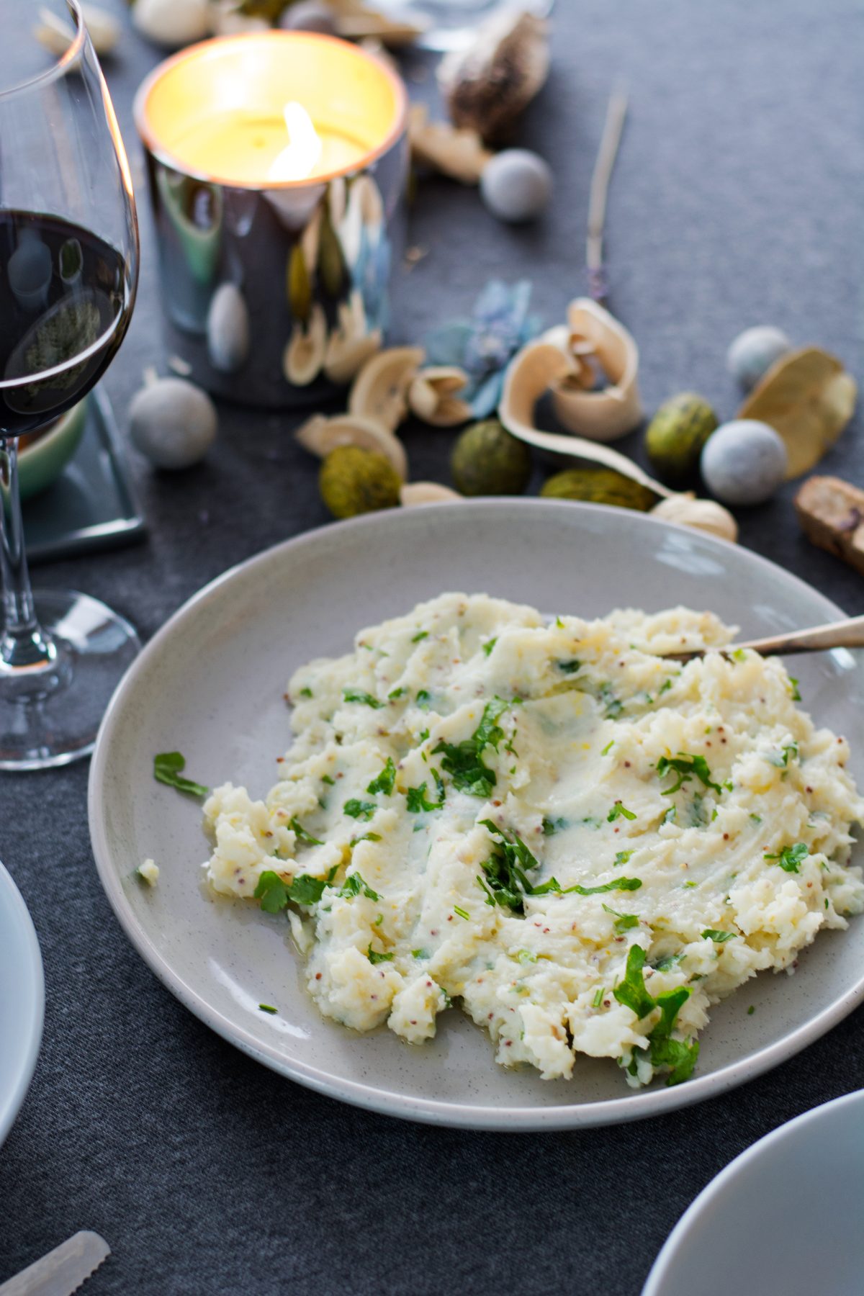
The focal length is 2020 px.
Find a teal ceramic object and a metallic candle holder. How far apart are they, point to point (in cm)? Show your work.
Teal ceramic object: pixel (51, 453), depth ≈ 55.8 cm
Metallic candle holder: pixel (270, 223), depth ≈ 56.6 cm
Offset across the image ≈ 8.8 cm
Depth offset = 56.6 - 55.8 = 0.8 cm
Total distance = sqrt(offset across the image^2 + depth offset^2) = sqrt(8.8^2 + 0.8^2) = 8.8 cm
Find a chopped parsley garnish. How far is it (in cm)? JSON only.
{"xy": [664, 1028], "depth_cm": 42.9}
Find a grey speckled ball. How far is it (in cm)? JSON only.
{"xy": [173, 423], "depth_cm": 58.3}
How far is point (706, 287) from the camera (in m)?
0.669
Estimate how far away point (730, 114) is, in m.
0.749
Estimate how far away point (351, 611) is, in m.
0.528
